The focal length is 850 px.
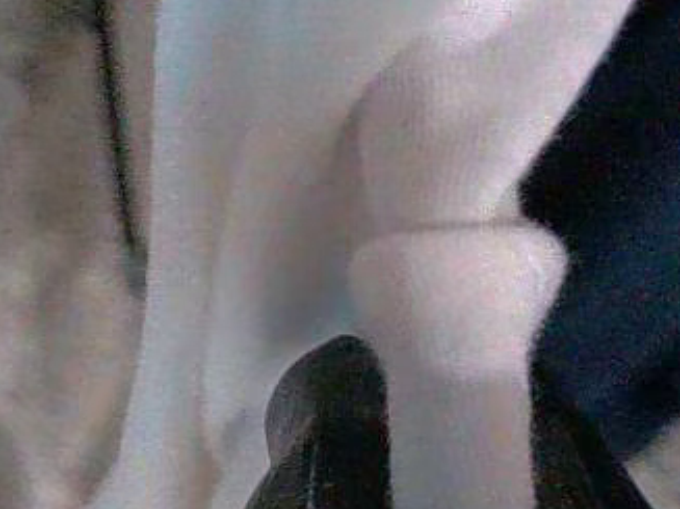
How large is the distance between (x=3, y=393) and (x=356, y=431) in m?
0.85

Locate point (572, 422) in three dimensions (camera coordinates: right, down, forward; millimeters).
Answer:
(18, 13, 64)

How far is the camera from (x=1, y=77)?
1.04m

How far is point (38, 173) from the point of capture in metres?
0.97

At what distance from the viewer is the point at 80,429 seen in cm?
81.4

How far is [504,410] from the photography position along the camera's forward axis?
0.203ft

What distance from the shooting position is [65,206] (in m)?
0.95

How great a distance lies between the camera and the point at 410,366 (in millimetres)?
63

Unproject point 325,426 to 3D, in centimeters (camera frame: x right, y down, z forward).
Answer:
(-0.1, 1.3, 6.4)

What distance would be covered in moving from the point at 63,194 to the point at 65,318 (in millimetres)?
158

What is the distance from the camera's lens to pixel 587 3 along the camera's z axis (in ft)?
0.22

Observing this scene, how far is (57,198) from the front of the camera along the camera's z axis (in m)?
0.95

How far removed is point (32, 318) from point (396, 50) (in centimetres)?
86.9

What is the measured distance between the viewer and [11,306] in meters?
0.88

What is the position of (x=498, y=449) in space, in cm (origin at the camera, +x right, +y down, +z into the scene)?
(1.2, 1.4, 6.1)

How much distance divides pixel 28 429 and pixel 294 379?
80.3 centimetres
